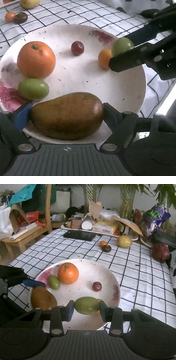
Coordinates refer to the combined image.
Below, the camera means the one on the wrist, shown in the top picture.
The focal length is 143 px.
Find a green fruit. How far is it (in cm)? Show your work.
Pixel: (33, 89)
Opposite edges: (17, 90), (49, 90)
Size in the image = 49 - 17 = 32 px
True size ≈ 3.8 cm
Distance = focal length · true size / size in the image = 143 · 3.8 / 32 = 17.0 cm
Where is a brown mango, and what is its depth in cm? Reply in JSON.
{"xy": [67, 115], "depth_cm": 11.5}
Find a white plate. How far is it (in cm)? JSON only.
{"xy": [126, 90], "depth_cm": 18.1}
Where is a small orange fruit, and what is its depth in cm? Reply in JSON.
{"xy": [104, 58], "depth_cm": 20.2}
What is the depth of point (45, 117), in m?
0.119
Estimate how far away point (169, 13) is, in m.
0.128
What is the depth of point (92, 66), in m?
0.218
